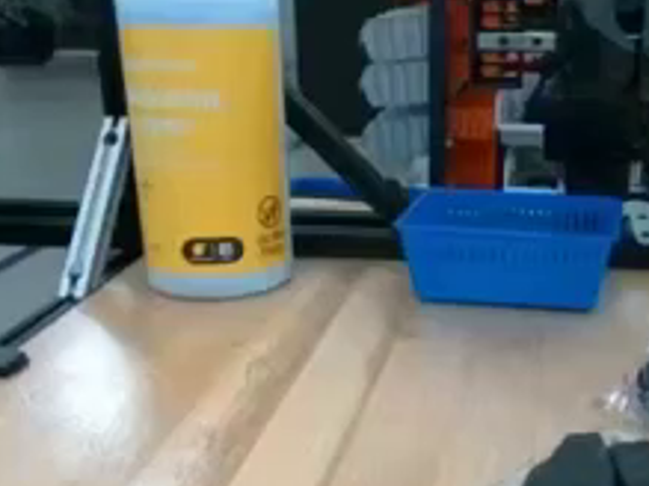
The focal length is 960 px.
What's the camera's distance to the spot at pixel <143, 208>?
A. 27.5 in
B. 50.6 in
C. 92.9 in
A

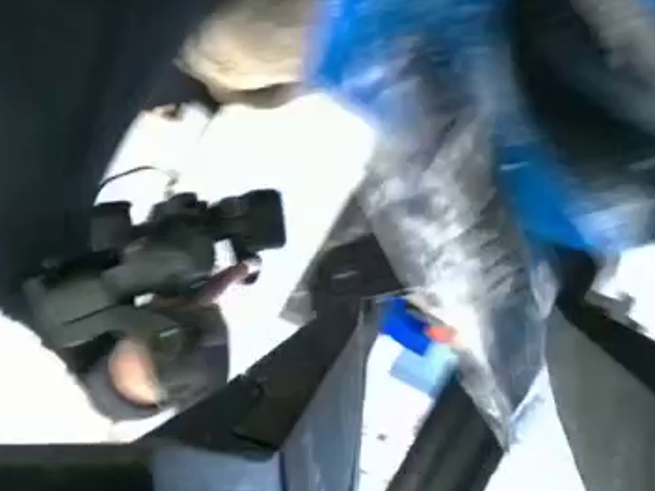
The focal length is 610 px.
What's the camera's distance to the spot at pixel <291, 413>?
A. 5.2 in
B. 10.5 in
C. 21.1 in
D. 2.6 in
D

